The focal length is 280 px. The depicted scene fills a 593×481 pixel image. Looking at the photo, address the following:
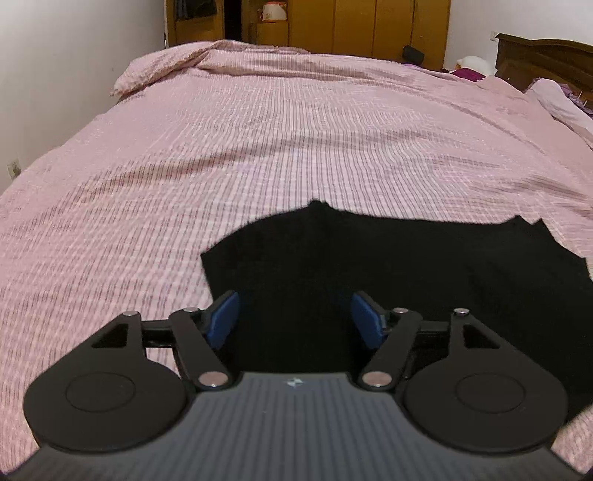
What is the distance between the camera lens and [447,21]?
1.96 metres

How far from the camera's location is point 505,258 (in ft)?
0.82

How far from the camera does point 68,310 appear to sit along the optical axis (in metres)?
0.19

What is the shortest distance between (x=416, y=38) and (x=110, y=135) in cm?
300.4

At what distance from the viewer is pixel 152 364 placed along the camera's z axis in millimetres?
63

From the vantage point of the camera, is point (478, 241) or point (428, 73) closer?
point (478, 241)

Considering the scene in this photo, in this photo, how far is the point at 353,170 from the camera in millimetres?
364

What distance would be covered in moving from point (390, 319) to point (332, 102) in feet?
1.97

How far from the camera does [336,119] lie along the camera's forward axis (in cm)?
50.2

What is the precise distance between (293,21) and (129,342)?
2998 millimetres

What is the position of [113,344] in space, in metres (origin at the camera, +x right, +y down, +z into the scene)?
(-0.064, 0.037, 0.079)

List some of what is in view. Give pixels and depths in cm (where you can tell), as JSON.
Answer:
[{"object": "black garment", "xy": [370, 266], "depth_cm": 23.7}, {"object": "white wall", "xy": [55, 74]}, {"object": "pink checked bedspread", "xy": [278, 140], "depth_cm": 39.9}, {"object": "dark wooden headboard", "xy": [545, 55]}]

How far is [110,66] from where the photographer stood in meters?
1.72

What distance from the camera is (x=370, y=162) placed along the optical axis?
38.3 centimetres

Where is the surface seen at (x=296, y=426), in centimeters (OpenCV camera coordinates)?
(0.0, 3.8, 4.7)

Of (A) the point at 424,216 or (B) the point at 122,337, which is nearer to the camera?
(B) the point at 122,337

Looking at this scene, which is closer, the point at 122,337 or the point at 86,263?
the point at 122,337

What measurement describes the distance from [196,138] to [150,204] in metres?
0.18
